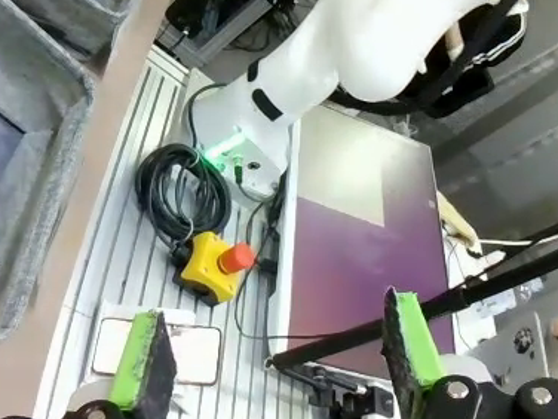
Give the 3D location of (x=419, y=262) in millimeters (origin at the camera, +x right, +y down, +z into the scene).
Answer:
(273, 103, 1021)

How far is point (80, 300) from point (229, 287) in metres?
0.212

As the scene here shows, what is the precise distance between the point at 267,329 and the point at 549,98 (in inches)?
105.71

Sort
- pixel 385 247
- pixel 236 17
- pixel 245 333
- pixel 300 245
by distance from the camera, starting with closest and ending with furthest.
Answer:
pixel 245 333 < pixel 300 245 < pixel 385 247 < pixel 236 17

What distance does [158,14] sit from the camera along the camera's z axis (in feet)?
2.436

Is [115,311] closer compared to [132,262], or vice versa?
[115,311]

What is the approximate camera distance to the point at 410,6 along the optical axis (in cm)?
65.6

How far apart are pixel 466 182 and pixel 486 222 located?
29.7 cm

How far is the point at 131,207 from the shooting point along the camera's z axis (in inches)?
29.59

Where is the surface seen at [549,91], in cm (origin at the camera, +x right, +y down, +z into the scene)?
(160.5, -67.6, 285.0)

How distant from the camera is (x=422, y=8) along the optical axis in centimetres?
65.2

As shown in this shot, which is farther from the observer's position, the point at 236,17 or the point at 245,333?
the point at 236,17

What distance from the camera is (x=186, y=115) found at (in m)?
0.909

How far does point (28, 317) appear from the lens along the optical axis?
429mm

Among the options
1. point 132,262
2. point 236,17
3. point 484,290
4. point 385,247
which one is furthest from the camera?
point 236,17

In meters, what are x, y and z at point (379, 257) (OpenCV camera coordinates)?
(0.184, 0.089, 0.975)

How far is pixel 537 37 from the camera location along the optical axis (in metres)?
3.003

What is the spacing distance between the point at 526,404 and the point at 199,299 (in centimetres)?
70.5

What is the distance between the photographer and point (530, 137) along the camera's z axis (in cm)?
286.4

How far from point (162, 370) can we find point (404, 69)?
2.133 ft

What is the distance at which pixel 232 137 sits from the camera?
855 mm

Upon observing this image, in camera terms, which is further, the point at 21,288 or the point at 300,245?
the point at 300,245

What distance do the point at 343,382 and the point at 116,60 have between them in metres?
0.568
